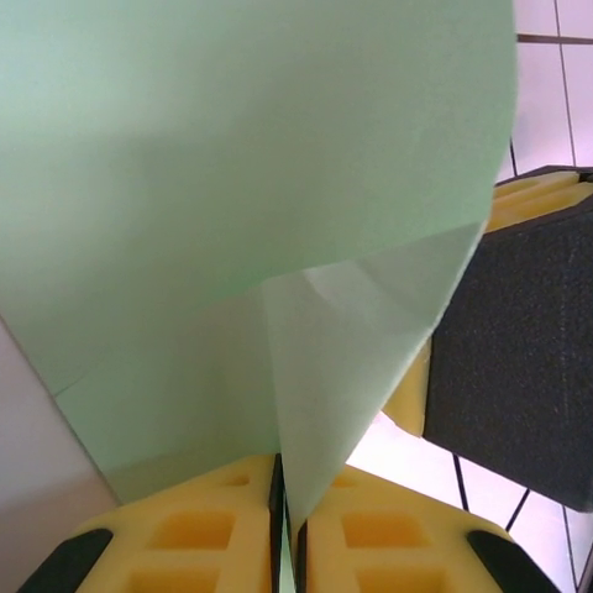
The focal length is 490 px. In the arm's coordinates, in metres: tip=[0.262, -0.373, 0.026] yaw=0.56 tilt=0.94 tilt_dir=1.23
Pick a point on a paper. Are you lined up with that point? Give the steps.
Paper: at (127, 163)
Going straight down, the gripper lands at: (239, 462)
Offset right in the picture: about -0.027 m
Offset up in the picture: about 0.058 m
Picture right, in the arm's axes = (cos(yaw), sin(yaw)) = (cos(0.56), sin(0.56)) = (0.847, 0.531)
Picture up, in the arm's axes = (-sin(yaw), cos(yaw)) = (-0.531, 0.847)
Move = offset right * picture right + offset up * picture up = -0.027 * (0.847, 0.531) + 0.058 * (-0.531, 0.847) = (-0.054, 0.035) m
Goal = tip + move = (0.262, -0.373) + (-0.054, 0.035) = (0.208, -0.338) m
Distance to move = sqrt((-0.054)^2 + 0.035^2) = 0.064 m
Lined up (within 0.02 m)? 0.064 >= 0.02, so no
